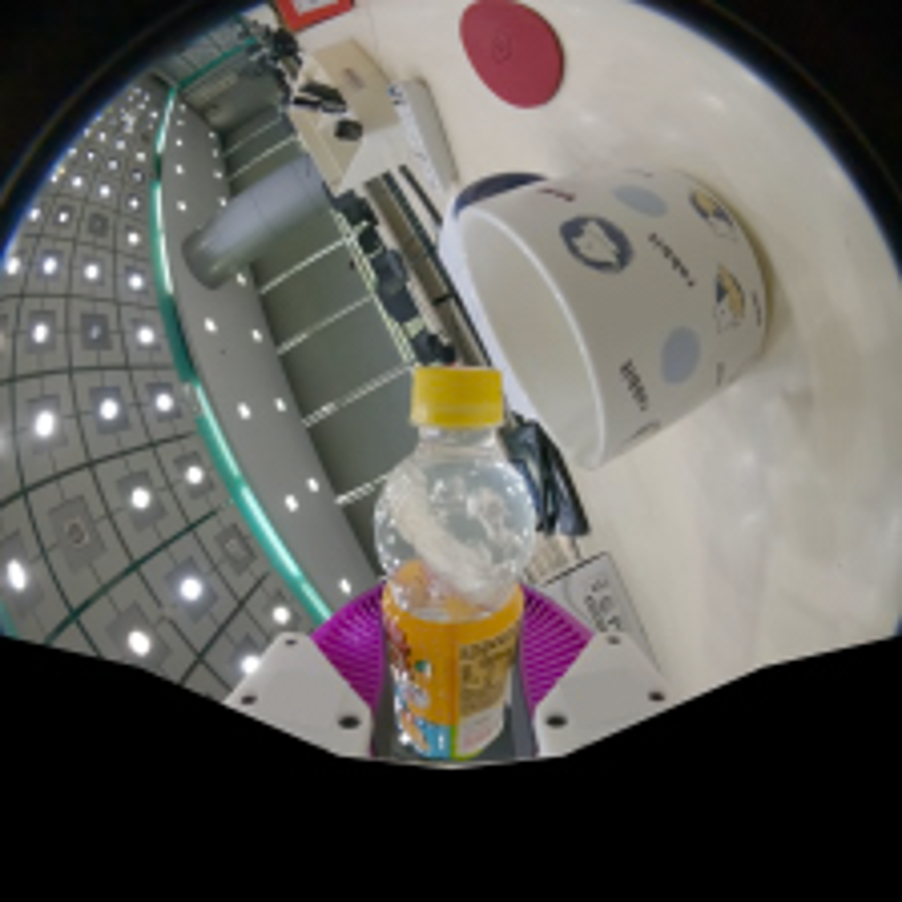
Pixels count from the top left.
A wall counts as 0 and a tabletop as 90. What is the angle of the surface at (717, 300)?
About 1°.
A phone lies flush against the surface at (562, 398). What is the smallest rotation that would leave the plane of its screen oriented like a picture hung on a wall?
About 12°.
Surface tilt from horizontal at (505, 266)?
About 64°.
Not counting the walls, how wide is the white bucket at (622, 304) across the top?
About 3.5 in.
